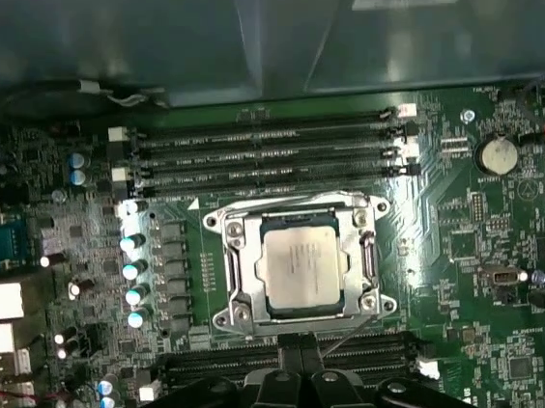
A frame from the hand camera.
(1) How far from the point at (405, 289) is the motherboard socket near (234, 284)? Reply in plain English.
Solution: In the real scene, the motherboard socket near (234, 284) and the point at (405, 289) are separated by 96 mm, point to point.
(2) At what distance from the camera does the point at (473, 95) appear? Reply in plain English.
Solution: Seen from the camera, the point at (473, 95) lies at a depth of 210 mm.
(3) What depth does the camera see the motherboard socket near (234, 284) at? Reply in plain English.
Solution: By my estimate, the motherboard socket near (234, 284) is 209 mm from the camera.
